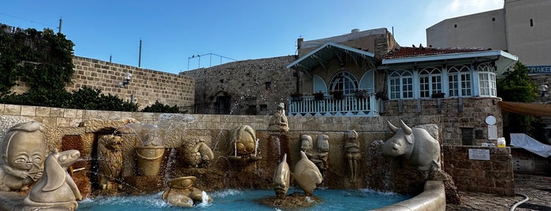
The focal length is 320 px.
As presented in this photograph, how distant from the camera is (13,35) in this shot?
1274 centimetres

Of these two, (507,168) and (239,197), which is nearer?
(239,197)

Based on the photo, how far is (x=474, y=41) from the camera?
2422 cm

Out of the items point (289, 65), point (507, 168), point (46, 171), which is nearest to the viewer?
point (46, 171)

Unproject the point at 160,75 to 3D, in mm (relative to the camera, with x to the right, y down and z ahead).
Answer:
(-6340, -1672, 17500)

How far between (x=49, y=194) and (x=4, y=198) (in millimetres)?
646

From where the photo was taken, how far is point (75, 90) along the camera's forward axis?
1365 cm

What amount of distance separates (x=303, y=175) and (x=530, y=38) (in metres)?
23.5

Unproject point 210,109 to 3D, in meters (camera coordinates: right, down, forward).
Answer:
(-4.19, 0.28, 20.61)

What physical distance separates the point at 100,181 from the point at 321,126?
6244 millimetres

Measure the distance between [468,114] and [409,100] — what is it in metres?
2.30

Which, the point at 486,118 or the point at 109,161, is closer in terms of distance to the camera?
the point at 109,161

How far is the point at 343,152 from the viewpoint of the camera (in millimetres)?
6523

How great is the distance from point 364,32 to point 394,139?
11298 millimetres

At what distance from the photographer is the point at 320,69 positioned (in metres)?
16.5

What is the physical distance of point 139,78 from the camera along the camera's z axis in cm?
1659

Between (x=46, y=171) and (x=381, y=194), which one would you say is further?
(x=381, y=194)

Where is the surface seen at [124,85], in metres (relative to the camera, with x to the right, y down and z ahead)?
(-7.52, -1.00, 15.88)

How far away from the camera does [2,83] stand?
39.2 feet

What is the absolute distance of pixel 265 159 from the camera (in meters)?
6.63

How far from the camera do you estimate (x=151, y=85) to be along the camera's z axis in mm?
17031

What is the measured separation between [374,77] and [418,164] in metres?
9.67

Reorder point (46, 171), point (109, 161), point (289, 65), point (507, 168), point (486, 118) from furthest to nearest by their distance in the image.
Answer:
point (289, 65) → point (486, 118) → point (507, 168) → point (109, 161) → point (46, 171)
